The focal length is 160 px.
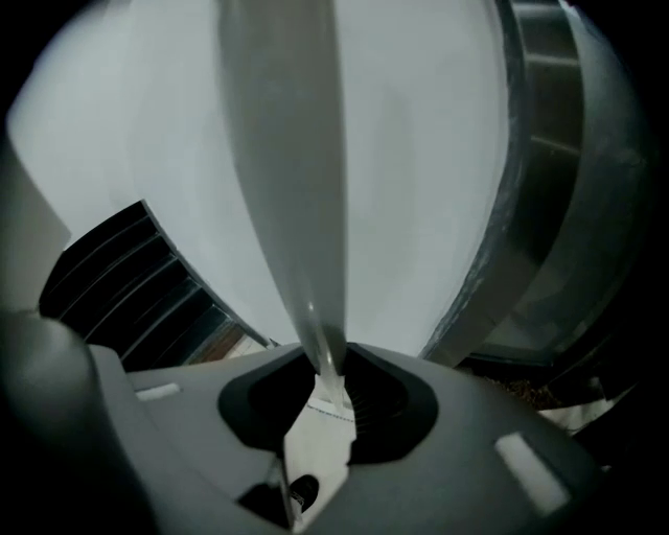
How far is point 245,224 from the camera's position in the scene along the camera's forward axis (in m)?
0.343

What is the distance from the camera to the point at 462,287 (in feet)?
0.677

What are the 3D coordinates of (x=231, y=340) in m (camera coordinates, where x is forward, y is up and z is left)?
(0.788, -0.440, 0.613)

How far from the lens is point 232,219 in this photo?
0.356m

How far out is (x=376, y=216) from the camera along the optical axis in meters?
0.214

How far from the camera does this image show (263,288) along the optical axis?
1.513 feet

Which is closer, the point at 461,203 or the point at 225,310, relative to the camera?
the point at 461,203

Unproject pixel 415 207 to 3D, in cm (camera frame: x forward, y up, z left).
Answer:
(18.5, 7.6, -10.5)

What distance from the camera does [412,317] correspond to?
0.920 ft

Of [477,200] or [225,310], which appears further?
[225,310]

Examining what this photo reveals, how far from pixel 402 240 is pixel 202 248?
0.718 metres

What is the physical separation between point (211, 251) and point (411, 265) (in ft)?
2.116

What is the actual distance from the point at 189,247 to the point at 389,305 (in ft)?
2.921

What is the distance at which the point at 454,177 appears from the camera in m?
0.145

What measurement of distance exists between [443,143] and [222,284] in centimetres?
83.8

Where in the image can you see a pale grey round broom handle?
(284,157)

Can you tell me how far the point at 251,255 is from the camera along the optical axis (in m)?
0.397

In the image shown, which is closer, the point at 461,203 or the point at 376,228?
the point at 461,203
